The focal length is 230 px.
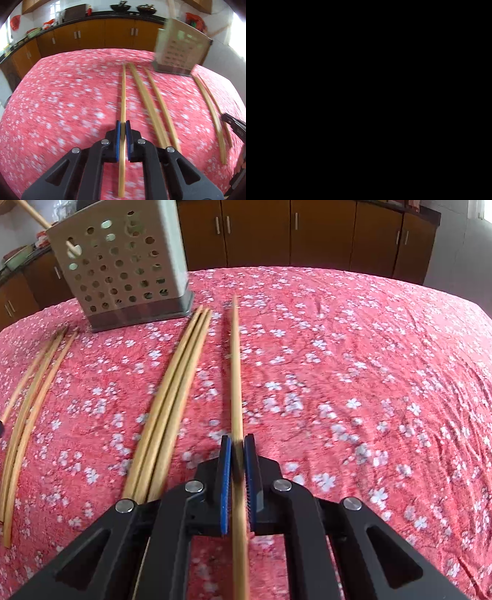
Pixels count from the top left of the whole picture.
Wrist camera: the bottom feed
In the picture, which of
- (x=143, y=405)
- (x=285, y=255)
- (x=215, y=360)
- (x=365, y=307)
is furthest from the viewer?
(x=285, y=255)

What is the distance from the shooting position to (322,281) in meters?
0.267

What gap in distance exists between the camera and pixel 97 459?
12.8cm

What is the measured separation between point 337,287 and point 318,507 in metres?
0.280

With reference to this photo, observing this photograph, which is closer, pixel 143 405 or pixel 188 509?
pixel 188 509

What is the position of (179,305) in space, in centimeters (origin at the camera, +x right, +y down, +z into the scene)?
(-6.9, -9.7, 21.2)

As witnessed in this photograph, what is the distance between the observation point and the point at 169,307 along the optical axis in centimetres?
21.2

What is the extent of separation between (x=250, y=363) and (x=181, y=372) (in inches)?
2.12

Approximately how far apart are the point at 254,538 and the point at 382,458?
0.091m

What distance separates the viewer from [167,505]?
0.218 ft

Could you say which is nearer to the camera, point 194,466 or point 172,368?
point 194,466

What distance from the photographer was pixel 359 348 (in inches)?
7.24

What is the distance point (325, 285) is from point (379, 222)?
1368 mm

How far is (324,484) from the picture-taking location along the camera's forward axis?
117 millimetres

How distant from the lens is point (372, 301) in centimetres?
23.9

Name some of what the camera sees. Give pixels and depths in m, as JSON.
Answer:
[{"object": "holder", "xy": [124, 268], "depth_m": 0.167}, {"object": "cloth", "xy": [367, 374], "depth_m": 0.165}]

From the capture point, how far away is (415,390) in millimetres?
151

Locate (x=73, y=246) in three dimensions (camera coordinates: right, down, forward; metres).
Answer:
(-0.165, -0.144, 0.129)
